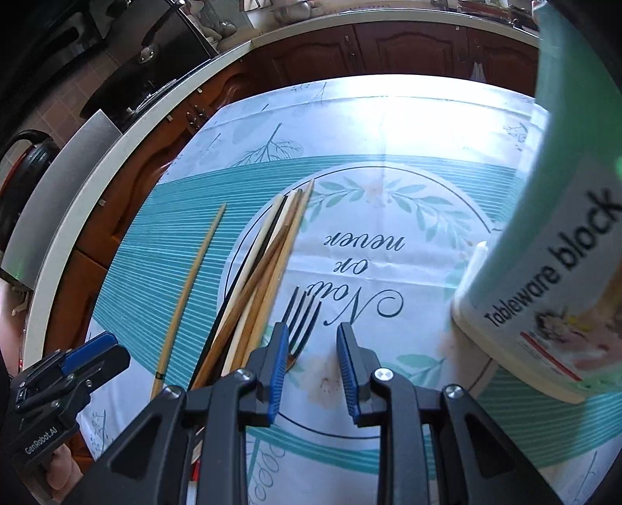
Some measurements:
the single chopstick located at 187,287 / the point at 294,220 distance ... 0.11 meters.
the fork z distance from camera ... 0.14 meters.
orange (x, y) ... Not in this picture.
